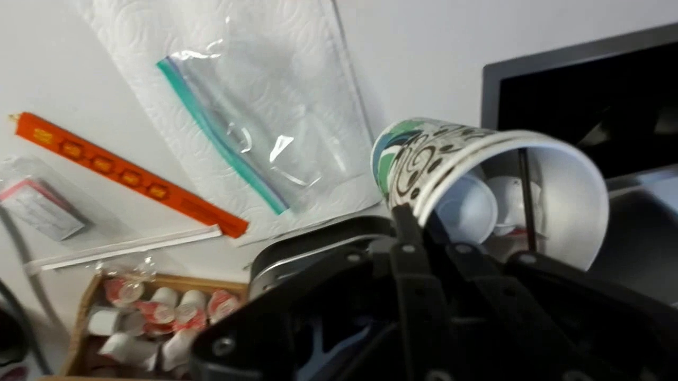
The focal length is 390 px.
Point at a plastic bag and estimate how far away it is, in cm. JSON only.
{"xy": [271, 135], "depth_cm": 37.5}
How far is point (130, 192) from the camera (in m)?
0.40
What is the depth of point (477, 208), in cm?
20.3
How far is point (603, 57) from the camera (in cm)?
37.2
